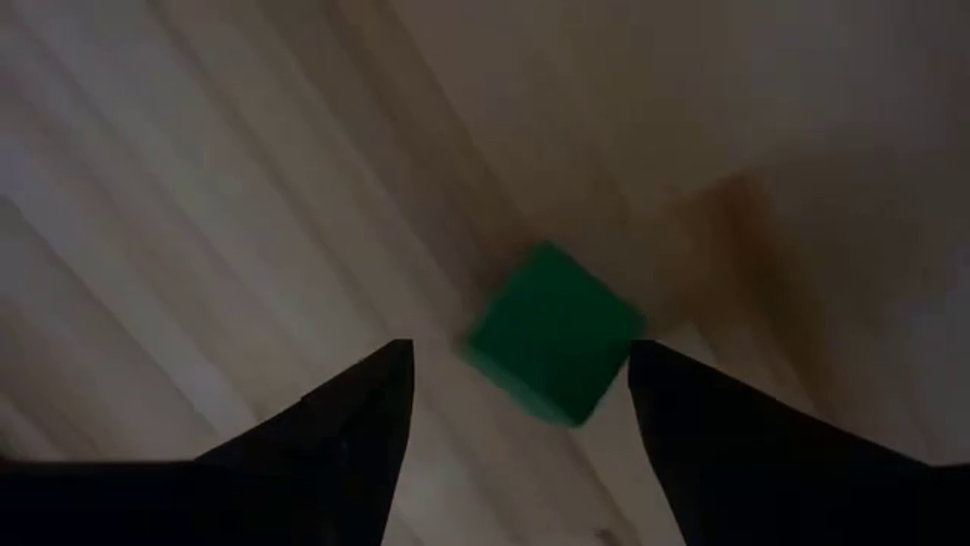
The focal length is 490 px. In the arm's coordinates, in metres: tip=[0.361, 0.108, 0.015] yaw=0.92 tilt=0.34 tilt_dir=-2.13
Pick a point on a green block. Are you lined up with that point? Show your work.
Green block: at (556, 328)
Going straight down, the gripper lands at: (534, 363)
Gap right in the picture ≈ 0.006 m
Gap up in the picture ≈ 0.011 m
Picture right, in the arm's axes = (cos(yaw), sin(yaw)) = (cos(0.92), sin(0.92)) = (0.606, 0.796)
Picture up, in the arm's axes = (-sin(yaw), cos(yaw)) = (-0.796, 0.606)
Move = gap right * picture right + gap up * picture up = 0.006 * (0.606, 0.796) + 0.011 * (-0.796, 0.606) = (-0.005, 0.011) m
New position = tip + move = (0.361, 0.108) + (-0.005, 0.011) = (0.356, 0.119) m
Distance to move = sqrt((-0.005)^2 + 0.011^2) = 0.012 m
Lined up (within 0.02 m)? 0.012 < 0.02, so yes
